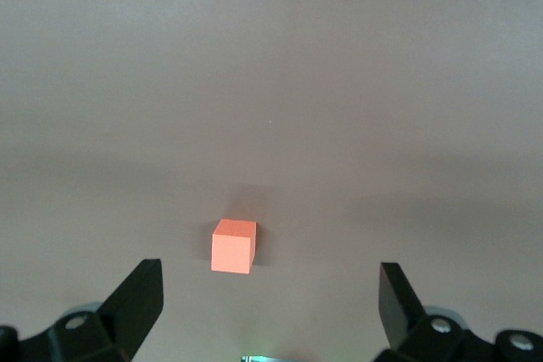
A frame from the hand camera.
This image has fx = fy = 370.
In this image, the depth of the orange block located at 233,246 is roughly 577 mm.
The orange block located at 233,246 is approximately 67 mm in width.
